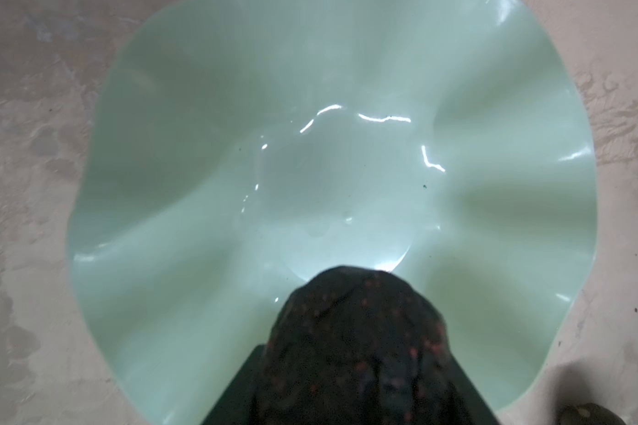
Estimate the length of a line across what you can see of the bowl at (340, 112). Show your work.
Real size ≈ 21.7 cm
Edge pixels: (76, 204), (593, 151)
Size in the image = √((593 - 76)² + (204 - 151)²) = 520 px
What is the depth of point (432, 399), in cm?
6.3
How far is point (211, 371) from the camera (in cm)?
15.4
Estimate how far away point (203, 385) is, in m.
0.150
